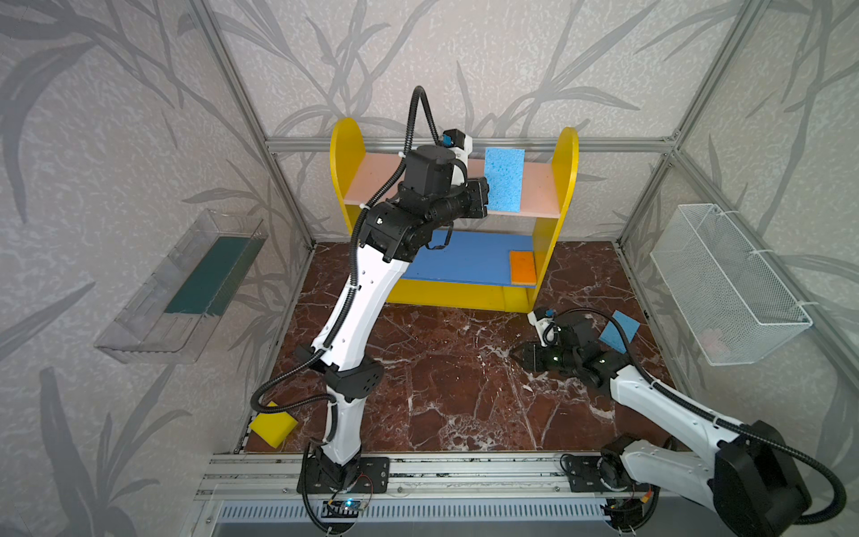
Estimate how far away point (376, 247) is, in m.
0.451
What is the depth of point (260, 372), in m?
0.961
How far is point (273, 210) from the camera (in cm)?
105.5
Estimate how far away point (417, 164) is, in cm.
44.0
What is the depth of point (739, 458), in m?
0.407
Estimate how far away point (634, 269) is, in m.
1.211
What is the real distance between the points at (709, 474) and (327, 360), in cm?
58.2
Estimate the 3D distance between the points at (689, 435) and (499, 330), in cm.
56.5
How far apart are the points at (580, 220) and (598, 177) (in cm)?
18.3
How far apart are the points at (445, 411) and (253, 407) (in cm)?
49.9
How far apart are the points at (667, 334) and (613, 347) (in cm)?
22.5
